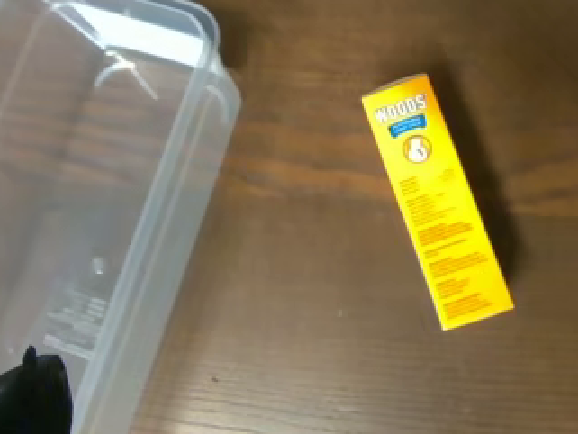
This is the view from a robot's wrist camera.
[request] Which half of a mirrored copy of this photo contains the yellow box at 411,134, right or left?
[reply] left
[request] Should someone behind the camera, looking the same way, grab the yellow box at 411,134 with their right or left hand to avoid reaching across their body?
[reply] right
